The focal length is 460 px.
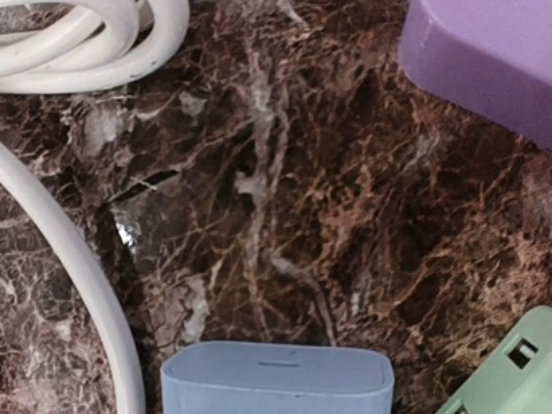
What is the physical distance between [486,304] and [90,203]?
0.094 m

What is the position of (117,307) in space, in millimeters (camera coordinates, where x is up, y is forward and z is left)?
(-22, 98, 36)

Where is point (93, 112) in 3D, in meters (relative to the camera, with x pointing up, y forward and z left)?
(0.024, 0.106, 0.045)

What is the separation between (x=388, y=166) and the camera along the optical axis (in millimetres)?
94

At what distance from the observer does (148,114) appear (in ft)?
0.340

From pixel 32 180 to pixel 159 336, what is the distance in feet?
0.152

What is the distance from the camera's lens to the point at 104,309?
0.096m

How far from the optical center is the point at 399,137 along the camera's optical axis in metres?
0.094

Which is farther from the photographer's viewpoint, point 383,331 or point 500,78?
point 383,331

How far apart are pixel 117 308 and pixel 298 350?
42 millimetres

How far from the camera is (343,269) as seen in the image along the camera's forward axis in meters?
0.095

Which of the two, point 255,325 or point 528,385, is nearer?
point 528,385

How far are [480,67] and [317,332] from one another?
62mm

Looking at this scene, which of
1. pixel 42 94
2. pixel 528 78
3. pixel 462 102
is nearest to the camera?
pixel 528 78

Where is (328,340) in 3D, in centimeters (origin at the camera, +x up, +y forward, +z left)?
(-2.9, 9.5, -1.1)

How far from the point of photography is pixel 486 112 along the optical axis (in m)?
0.086

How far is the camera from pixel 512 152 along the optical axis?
89 millimetres

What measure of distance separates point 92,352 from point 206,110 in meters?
0.065

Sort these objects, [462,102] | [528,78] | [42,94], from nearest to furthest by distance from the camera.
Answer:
[528,78]
[462,102]
[42,94]

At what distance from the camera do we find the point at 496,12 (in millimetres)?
62

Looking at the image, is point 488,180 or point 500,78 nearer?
point 500,78

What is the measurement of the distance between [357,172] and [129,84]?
58mm

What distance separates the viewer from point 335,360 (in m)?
0.083
